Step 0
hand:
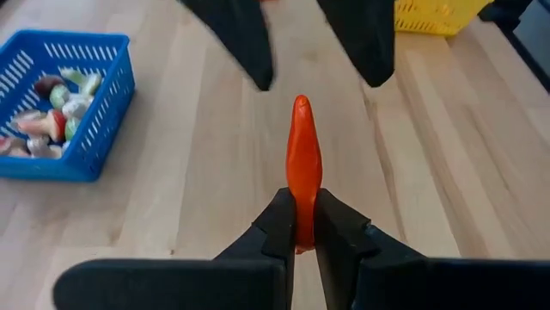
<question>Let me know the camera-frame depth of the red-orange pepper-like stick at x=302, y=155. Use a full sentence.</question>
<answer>Relative to the camera, the red-orange pepper-like stick at x=302, y=155 sits at a depth of 10 cm.</answer>
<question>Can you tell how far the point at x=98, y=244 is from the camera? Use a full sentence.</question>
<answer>From the viewpoint of this photo, the point at x=98, y=244 is 22 cm away.</answer>
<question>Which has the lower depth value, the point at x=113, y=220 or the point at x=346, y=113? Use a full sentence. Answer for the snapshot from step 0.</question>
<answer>For the point at x=113, y=220 versus the point at x=346, y=113, closer to the camera is the point at x=113, y=220.</answer>
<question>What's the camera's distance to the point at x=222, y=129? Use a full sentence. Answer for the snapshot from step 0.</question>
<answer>Looking through the camera, the point at x=222, y=129 is about 29 cm away.</answer>
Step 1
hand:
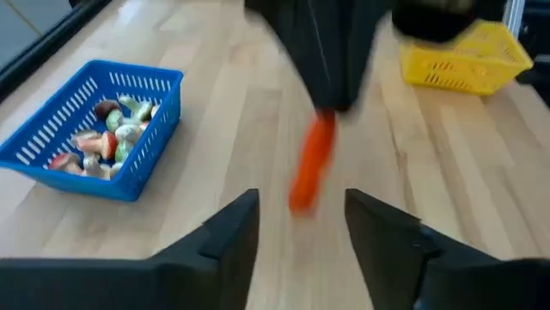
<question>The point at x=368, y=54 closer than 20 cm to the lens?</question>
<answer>Yes.</answer>
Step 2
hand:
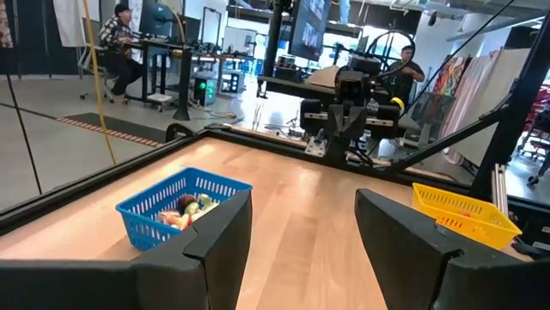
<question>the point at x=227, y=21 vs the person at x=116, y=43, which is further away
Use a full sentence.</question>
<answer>Between the point at x=227, y=21 and the person at x=116, y=43, the greater distance from the camera belongs to the point at x=227, y=21.</answer>
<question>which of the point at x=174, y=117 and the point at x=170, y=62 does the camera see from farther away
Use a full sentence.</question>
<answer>Comparing the point at x=174, y=117 with the point at x=170, y=62, the object at greater depth is the point at x=170, y=62.</answer>
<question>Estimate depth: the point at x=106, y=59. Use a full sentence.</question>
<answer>The camera is separated from the point at x=106, y=59 by 365 cm.</answer>
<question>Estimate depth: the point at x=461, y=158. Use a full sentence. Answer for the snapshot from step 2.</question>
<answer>The camera sees the point at x=461, y=158 at a depth of 364 cm.</answer>
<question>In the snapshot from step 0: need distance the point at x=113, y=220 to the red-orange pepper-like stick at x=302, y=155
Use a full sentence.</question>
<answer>Going straight from the point at x=113, y=220 to the red-orange pepper-like stick at x=302, y=155 covers 21 cm.</answer>
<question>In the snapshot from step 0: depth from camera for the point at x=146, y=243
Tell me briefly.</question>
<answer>The camera depth at the point at x=146, y=243 is 22 cm.</answer>
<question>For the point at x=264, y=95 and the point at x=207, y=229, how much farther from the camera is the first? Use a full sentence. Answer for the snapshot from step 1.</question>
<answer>How much farther the point at x=264, y=95 is than the point at x=207, y=229 from the camera: 31 cm.</answer>
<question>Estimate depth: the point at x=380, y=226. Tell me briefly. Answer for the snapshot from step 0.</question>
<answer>The point at x=380, y=226 is at a depth of 24 cm.</answer>
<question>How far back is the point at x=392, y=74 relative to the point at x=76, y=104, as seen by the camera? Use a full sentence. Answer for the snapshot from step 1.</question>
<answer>Relative to the camera, the point at x=392, y=74 is deeper than the point at x=76, y=104 by 12 cm.</answer>
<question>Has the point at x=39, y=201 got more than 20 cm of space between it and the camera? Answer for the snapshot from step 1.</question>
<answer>Yes.</answer>
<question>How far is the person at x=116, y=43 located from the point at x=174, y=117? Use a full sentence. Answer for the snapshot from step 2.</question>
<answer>As the crow flies, the person at x=116, y=43 to the point at x=174, y=117 is 120 cm.</answer>
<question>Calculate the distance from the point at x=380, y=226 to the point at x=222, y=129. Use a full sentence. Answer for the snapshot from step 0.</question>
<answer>Measured point to point, the point at x=380, y=226 and the point at x=222, y=129 are 18 cm apart.</answer>
